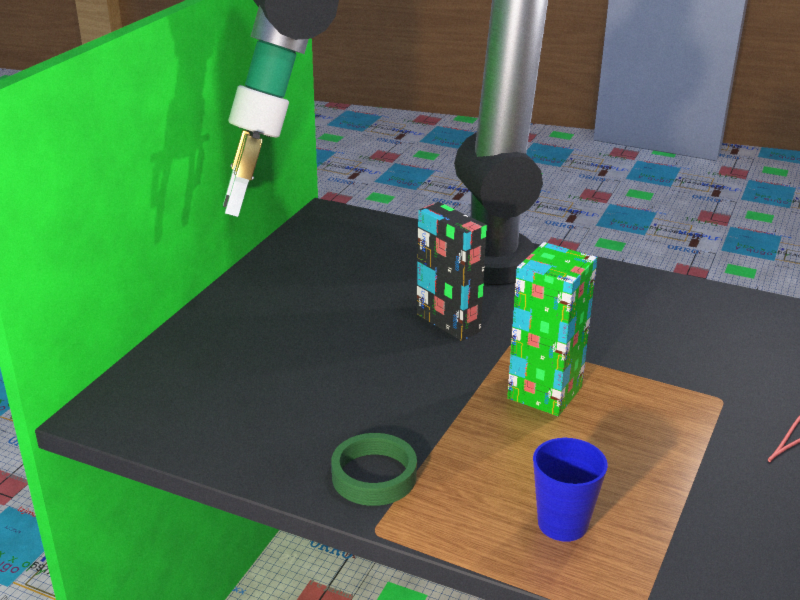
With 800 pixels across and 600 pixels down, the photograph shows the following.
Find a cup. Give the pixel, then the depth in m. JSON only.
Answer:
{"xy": [566, 500], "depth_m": 1.028}

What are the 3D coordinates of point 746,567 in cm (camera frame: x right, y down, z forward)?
(34.8, 26.8, 103.9)

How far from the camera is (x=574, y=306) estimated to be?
1178 millimetres

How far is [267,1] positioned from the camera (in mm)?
1274

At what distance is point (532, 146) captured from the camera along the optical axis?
3.488 m

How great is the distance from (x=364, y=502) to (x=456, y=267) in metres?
0.363

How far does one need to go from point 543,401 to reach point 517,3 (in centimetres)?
50.9

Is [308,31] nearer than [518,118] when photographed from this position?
Yes

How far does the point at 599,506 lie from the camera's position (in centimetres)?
111.3

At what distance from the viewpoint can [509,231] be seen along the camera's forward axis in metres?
1.497

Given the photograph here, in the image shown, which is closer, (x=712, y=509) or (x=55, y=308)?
(x=712, y=509)

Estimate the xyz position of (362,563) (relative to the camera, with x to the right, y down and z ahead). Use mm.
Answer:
(-67, 473, 1859)

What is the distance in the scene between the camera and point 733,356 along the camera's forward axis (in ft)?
4.457

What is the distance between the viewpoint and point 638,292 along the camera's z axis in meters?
1.497

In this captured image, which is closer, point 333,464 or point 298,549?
point 333,464

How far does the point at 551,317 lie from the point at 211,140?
554 mm

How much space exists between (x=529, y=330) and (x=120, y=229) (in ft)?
1.705

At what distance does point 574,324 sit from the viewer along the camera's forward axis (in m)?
1.197
